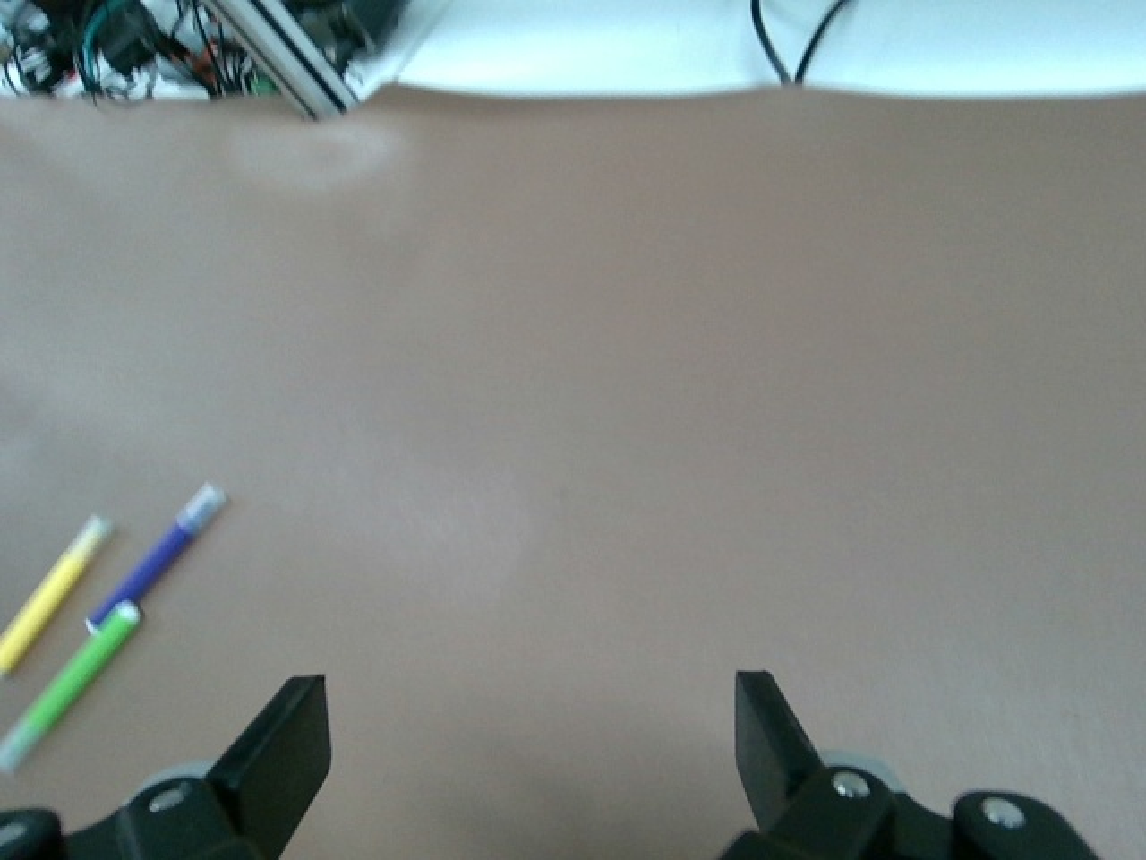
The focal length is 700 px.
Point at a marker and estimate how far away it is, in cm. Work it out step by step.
Pixel: (208, 500)
Edges: (93, 632), (219, 489)
Span in the image = sqrt((219 - 93)**2 + (632 - 489)**2) = 191 px
Actual span ~ 13.0 cm
Depth = focal length * actual span / span in the image = 700 * 13.0 / 191 = 47.6 cm
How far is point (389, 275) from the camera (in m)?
0.556
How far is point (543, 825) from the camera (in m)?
0.322
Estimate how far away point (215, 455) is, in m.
0.540
